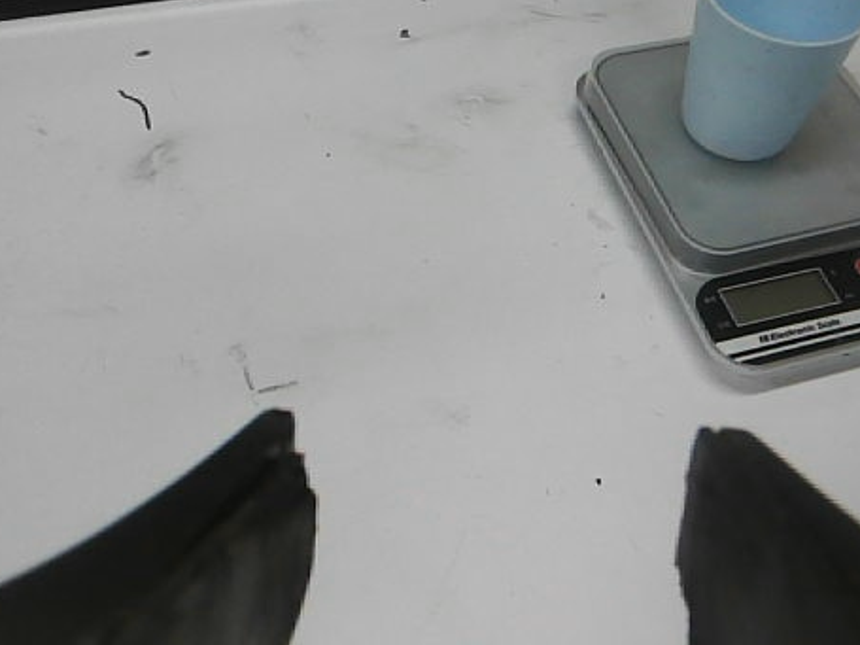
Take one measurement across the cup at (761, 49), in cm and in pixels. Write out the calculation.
Real size ~ 6.5 cm
Opposite edges: (692, 34), (837, 67)
Size in pixels = sqrt((837 - 692)**2 + (67 - 34)**2) = 149 px
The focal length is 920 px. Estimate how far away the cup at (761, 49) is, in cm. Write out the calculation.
Depth = focal length * real size / size in pixels = 920 * 6.5 / 149 = 40.1 cm
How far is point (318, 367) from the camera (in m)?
0.410
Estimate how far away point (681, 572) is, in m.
0.119
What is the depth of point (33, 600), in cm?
7.2
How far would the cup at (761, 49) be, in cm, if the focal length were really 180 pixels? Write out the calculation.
Depth = focal length * real size / size in pixels = 180 * 6.5 / 149 = 7.9 cm
